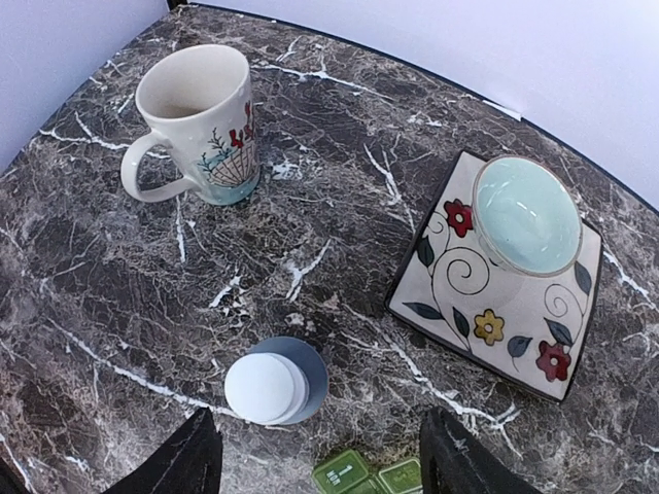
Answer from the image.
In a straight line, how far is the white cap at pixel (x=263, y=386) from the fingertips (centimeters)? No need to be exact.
4 centimeters.
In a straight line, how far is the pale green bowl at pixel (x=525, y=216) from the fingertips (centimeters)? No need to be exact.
30 centimeters.
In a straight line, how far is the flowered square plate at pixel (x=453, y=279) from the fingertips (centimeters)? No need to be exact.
25 centimeters.
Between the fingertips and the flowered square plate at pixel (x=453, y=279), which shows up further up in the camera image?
The flowered square plate at pixel (x=453, y=279).
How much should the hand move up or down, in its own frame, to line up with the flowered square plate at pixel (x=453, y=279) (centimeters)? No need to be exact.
Down: 7 centimeters.
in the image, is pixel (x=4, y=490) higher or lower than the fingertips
Lower.
